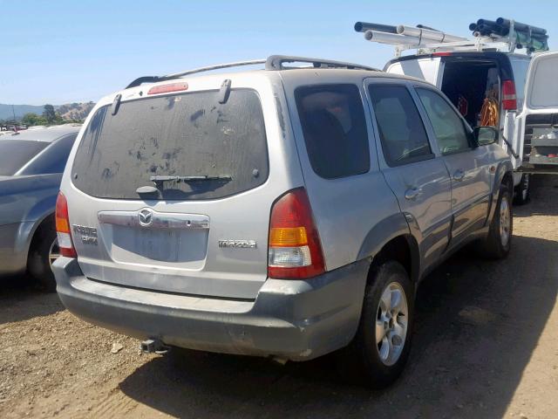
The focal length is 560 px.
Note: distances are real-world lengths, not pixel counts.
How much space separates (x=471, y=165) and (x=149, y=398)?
10.4 ft

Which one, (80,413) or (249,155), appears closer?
(249,155)

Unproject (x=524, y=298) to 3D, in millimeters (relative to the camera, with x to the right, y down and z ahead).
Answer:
(2103, 758, 4812)

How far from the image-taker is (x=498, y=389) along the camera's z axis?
3.34 meters

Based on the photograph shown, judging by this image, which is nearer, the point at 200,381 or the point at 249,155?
the point at 249,155

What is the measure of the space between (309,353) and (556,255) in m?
4.29

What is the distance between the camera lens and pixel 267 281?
273cm

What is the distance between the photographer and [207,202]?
2844mm

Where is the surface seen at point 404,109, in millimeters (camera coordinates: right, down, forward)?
(890, -710, 3996)

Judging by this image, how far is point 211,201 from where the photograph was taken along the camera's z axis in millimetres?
2834

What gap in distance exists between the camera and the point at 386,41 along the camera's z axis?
10.2m

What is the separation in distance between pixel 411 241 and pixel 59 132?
418 cm

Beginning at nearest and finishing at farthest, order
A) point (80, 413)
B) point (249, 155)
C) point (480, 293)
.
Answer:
point (249, 155), point (80, 413), point (480, 293)

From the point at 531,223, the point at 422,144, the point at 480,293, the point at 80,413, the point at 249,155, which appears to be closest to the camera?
the point at 249,155

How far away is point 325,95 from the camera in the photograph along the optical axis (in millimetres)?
3170

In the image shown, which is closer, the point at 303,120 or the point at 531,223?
the point at 303,120

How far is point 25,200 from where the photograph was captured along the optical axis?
516cm

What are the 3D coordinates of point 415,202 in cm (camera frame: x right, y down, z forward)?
(89, -4, 365)

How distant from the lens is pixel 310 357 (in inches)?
110

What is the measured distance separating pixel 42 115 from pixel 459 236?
13.7 metres

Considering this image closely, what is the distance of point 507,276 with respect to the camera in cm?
540

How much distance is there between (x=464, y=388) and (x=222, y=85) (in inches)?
88.9

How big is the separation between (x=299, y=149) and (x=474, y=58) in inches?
244
